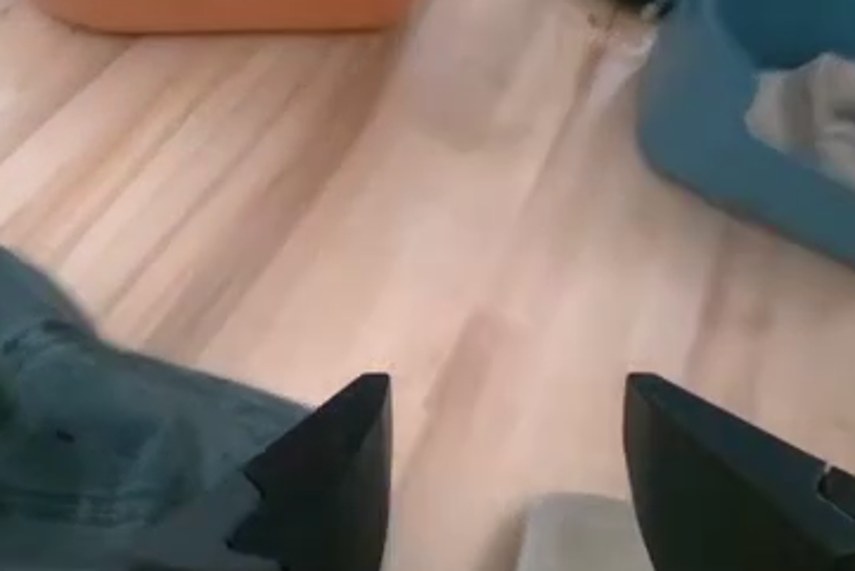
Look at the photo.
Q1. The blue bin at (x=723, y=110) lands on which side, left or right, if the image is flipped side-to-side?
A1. left

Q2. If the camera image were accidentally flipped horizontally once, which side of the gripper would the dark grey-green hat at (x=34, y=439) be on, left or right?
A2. right

